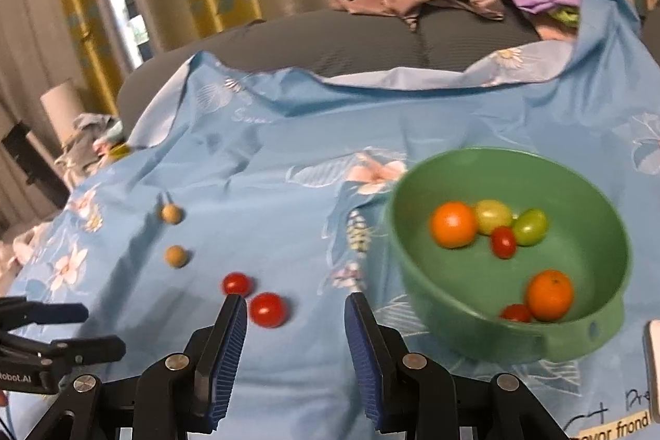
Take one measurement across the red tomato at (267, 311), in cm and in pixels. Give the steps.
Actual size ~ 2.9 cm
Edges: (267, 292), (267, 327)
Size in pixels = 327 - 292 = 35 px
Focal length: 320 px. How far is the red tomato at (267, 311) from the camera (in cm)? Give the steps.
Depth = focal length * actual size / size in pixels = 320 * 2.9 / 35 = 26.5 cm
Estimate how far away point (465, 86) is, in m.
0.50
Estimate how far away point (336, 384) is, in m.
0.18
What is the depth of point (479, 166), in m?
0.28
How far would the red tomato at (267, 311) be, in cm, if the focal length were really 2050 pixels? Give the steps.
Depth = focal length * actual size / size in pixels = 2050 * 2.9 / 35 = 169.9 cm
